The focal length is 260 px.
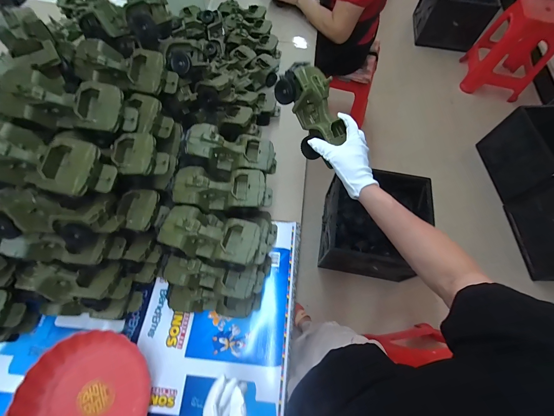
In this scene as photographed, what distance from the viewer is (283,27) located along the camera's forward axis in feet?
3.65

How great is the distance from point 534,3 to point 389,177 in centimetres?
133.1

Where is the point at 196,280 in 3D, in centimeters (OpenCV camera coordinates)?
(-16.1, 14.5, 51.6)

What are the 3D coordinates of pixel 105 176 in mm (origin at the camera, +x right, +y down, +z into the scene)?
(-263, -48, 394)

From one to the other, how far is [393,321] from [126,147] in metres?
1.26

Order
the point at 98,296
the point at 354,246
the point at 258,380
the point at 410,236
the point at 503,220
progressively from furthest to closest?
the point at 503,220
the point at 354,246
the point at 258,380
the point at 98,296
the point at 410,236

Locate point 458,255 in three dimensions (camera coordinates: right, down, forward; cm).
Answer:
(26.0, 6.8, 36.7)

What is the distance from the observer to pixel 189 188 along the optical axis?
18.80 inches

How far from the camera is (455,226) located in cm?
143.6

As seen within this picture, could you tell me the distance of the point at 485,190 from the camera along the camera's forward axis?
1496 millimetres

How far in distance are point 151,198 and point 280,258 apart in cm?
32.0

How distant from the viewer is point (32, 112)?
0.40 metres

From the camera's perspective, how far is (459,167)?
1.44 metres

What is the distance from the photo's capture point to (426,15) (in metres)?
1.81

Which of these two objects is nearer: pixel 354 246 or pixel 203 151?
pixel 203 151

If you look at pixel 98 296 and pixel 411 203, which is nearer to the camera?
pixel 98 296

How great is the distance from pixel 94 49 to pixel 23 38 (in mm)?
117

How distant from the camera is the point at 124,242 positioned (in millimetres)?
489

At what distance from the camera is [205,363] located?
21.20 inches

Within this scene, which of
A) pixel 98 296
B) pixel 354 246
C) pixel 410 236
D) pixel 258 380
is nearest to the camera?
pixel 410 236

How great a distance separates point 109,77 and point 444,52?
232.8 cm

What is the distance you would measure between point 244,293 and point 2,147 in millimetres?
410

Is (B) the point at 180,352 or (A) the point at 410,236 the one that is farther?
(B) the point at 180,352
